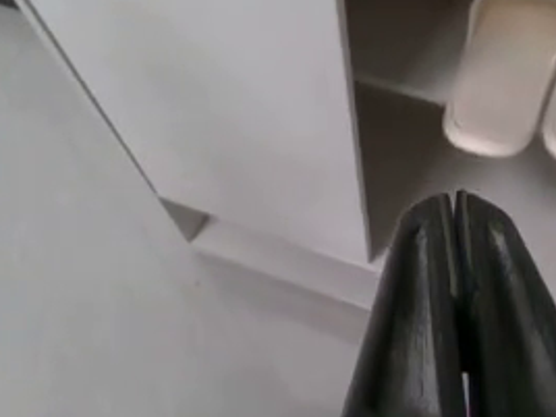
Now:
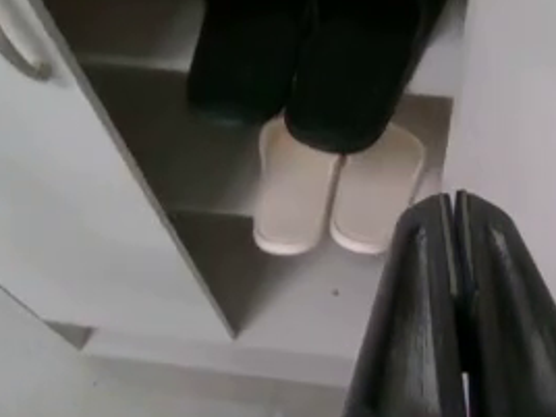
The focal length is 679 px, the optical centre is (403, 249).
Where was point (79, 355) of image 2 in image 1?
[188, 248]
